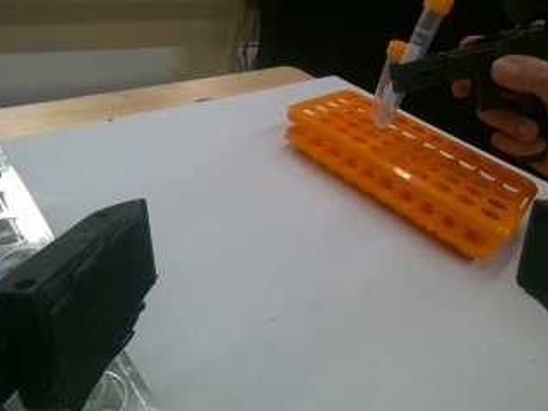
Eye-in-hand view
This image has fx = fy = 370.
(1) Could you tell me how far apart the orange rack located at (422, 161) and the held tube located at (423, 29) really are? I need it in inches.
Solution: About 4.6 inches.
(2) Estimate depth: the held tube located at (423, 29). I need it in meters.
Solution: About 0.303 meters.
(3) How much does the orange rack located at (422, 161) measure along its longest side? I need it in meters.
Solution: About 0.239 meters.
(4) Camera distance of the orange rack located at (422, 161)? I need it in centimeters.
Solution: About 36.0 centimeters.
